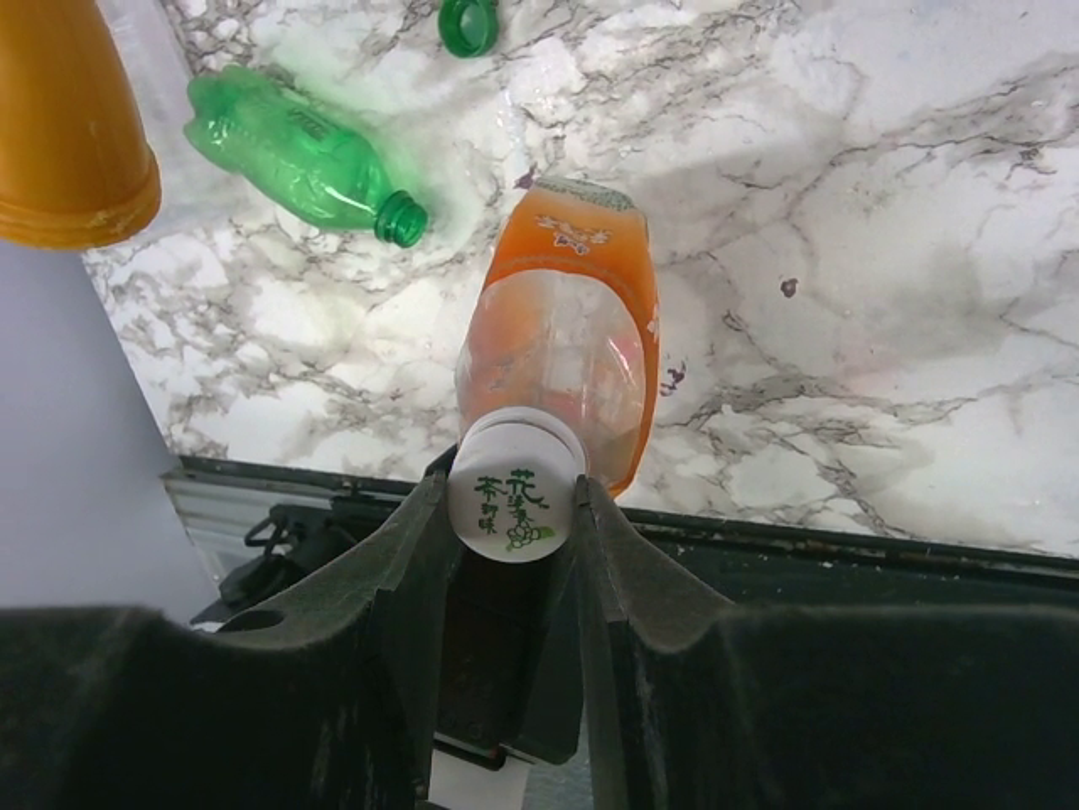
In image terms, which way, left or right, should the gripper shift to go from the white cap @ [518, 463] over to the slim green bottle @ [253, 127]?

left

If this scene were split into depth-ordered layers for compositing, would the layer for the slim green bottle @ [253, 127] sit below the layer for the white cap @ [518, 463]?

yes

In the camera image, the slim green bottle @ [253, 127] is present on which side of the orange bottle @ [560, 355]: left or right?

left

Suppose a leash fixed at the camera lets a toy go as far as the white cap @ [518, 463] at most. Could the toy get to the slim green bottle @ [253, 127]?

no

